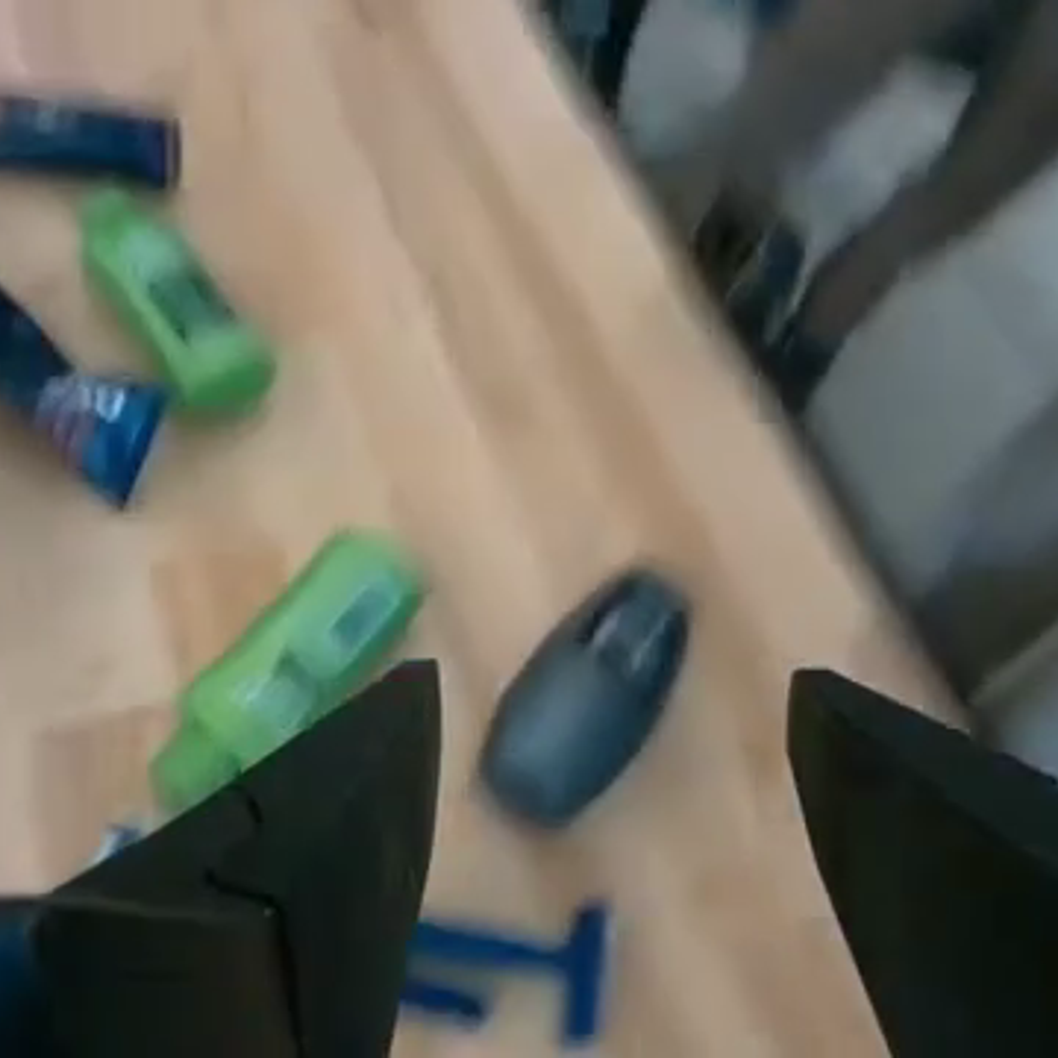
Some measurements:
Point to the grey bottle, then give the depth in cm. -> [583, 692], 27.2 cm
